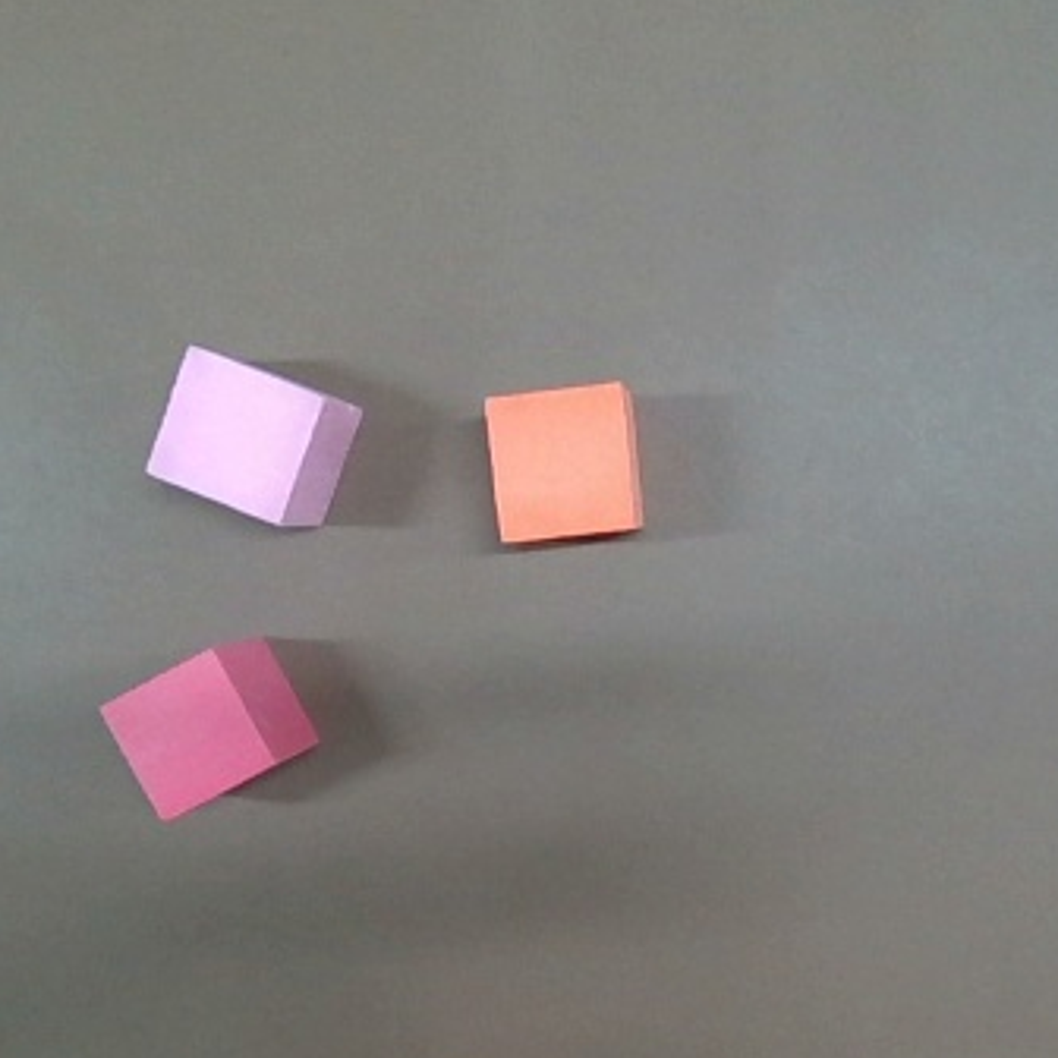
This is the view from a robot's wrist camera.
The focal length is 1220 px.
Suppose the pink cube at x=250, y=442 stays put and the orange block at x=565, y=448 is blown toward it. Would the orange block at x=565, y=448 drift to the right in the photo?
No.
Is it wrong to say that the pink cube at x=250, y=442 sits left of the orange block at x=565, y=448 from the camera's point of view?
No.
